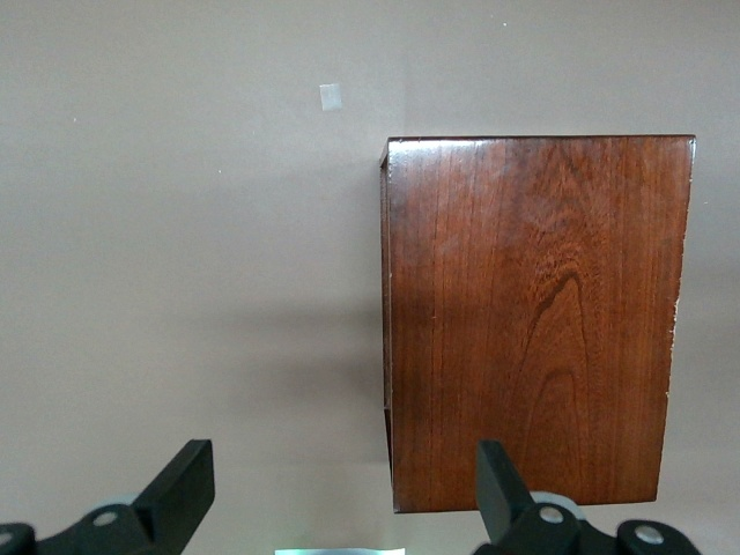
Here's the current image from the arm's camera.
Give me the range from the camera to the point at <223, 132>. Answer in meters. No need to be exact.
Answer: roughly 0.55m
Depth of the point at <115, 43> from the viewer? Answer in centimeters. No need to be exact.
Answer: roughly 53cm
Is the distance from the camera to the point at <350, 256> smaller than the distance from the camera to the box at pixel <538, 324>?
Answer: no
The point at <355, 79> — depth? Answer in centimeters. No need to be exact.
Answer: roughly 54cm
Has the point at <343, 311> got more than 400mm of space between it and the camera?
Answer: yes
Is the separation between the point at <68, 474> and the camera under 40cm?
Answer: no
